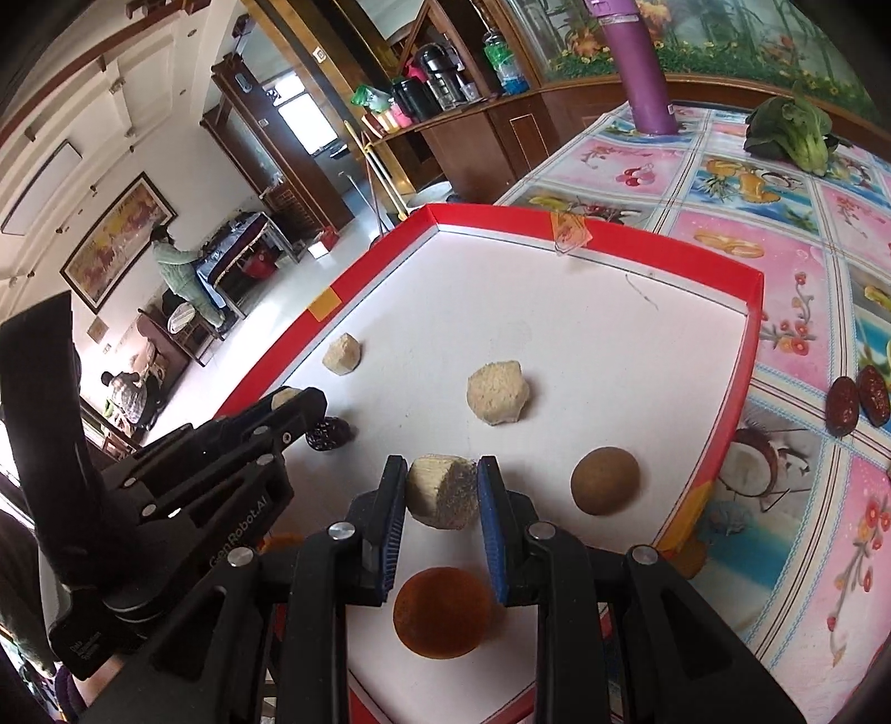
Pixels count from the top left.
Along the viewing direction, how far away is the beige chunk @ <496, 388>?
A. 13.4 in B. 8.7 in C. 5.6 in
C.
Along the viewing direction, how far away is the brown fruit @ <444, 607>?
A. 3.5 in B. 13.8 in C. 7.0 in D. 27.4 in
A.
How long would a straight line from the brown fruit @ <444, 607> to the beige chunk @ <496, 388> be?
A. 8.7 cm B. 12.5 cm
A.
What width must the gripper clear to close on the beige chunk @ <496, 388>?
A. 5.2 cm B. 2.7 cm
B.
